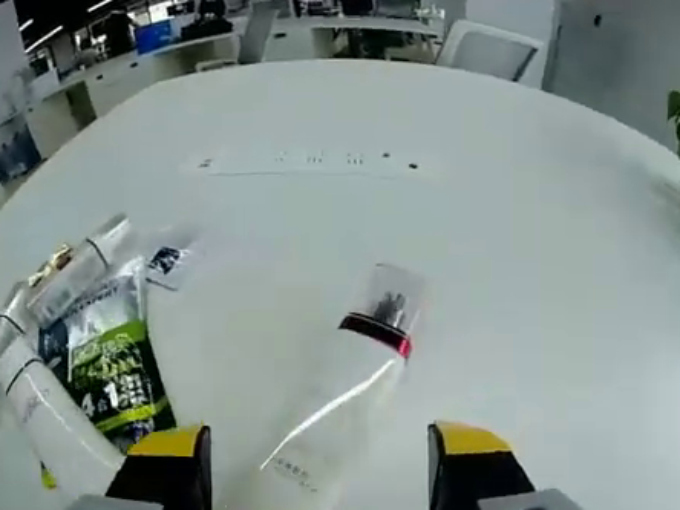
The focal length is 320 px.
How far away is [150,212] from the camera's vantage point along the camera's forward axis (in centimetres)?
28.5

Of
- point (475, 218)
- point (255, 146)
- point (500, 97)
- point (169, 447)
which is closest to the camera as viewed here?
point (169, 447)

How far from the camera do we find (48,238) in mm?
272

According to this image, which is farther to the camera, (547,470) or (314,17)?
(314,17)

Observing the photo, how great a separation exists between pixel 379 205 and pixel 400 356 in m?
0.163

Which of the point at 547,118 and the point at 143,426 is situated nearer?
the point at 143,426

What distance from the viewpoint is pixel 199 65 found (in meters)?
1.762

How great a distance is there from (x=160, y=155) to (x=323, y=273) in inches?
12.52

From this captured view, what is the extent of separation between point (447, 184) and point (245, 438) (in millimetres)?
279

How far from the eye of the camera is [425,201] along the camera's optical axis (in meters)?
0.283

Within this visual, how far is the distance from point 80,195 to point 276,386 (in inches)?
15.36

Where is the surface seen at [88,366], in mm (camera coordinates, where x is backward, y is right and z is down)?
(-160, -170, 72)

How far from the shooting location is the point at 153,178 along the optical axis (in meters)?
0.334

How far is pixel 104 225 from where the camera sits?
0.235 metres

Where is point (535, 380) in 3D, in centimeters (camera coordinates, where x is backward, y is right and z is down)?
(-16.3, 12.3, 7.4)

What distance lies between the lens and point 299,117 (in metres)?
0.432

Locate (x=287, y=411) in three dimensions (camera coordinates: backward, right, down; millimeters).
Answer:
(-155, -27, 82)

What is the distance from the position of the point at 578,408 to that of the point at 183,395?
0.801ft

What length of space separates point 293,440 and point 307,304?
0.104 meters

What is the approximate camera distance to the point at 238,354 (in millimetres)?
179

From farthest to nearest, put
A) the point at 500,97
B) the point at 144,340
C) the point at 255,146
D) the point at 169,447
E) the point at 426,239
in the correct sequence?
1. the point at 500,97
2. the point at 255,146
3. the point at 426,239
4. the point at 144,340
5. the point at 169,447

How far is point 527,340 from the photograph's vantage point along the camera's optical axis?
0.600 feet
